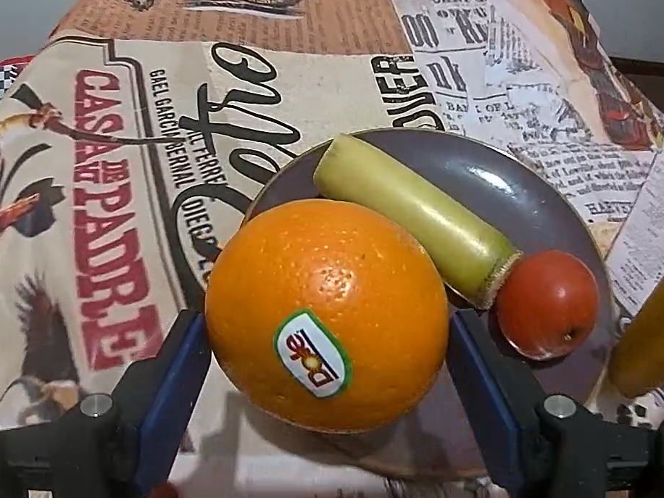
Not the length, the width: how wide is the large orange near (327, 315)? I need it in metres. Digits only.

0.060

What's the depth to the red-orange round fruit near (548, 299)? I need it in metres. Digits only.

0.170

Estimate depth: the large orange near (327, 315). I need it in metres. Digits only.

0.092

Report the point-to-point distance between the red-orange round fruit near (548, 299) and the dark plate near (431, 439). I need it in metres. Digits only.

0.076

